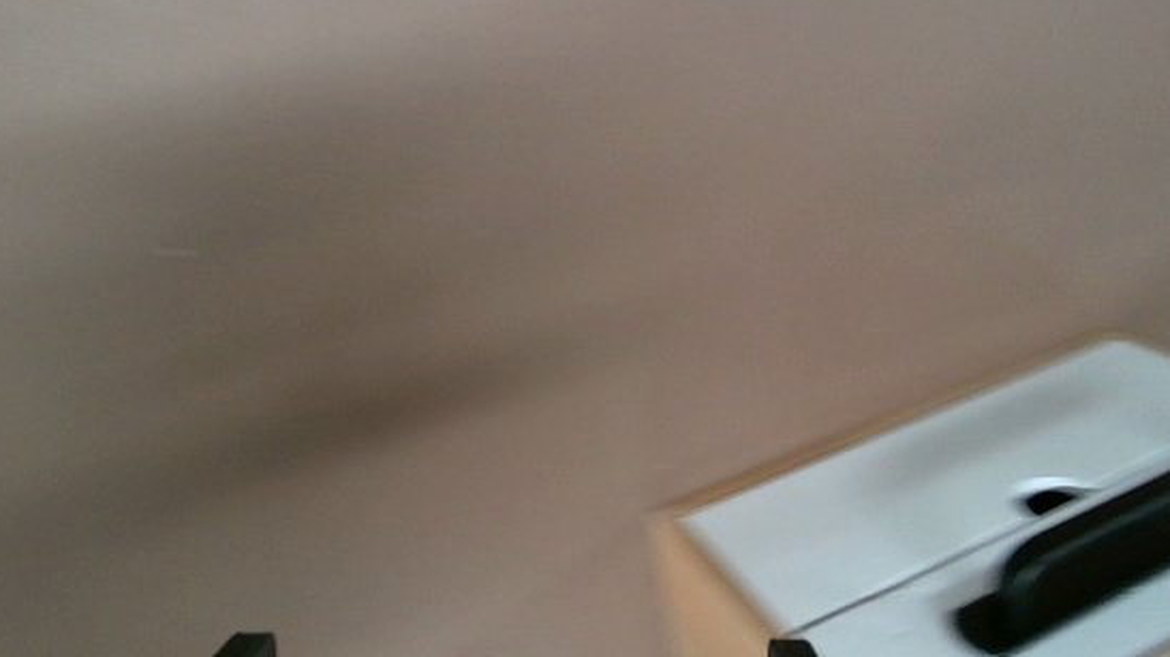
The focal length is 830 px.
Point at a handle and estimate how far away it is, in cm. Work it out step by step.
Pixel: (1128, 544)
Edges: (1091, 508), (1134, 585)
Apparent size = √((1134 − 1091)² + (585 − 508)²) = 88 px
Physical size ≈ 3.8 cm
Depth = focal length × physical size / apparent size = 830 × 3.8 / 88 = 35.8 cm
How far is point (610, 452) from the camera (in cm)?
43.0
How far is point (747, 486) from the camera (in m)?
0.464
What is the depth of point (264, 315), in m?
0.342
